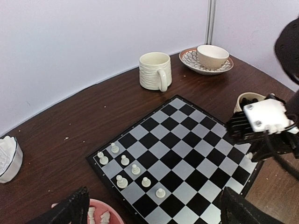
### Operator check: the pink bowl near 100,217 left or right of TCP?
left

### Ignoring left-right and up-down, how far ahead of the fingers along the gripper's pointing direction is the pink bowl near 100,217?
approximately 64 millimetres

